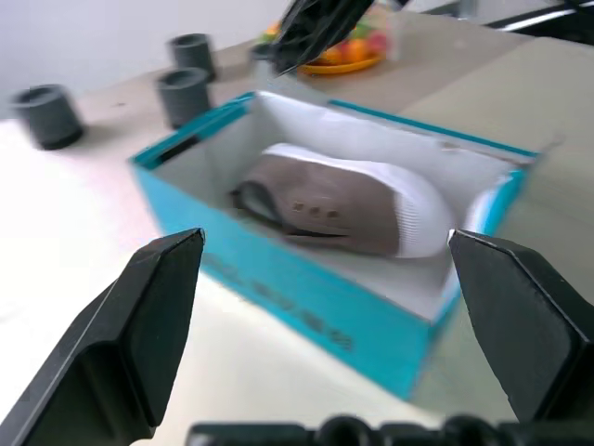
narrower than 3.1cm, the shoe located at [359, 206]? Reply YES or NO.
NO
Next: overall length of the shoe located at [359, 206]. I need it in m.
0.154m
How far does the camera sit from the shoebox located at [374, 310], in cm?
16.1cm
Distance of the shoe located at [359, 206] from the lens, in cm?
24.1cm
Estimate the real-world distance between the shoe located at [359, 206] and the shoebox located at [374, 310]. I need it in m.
0.094m
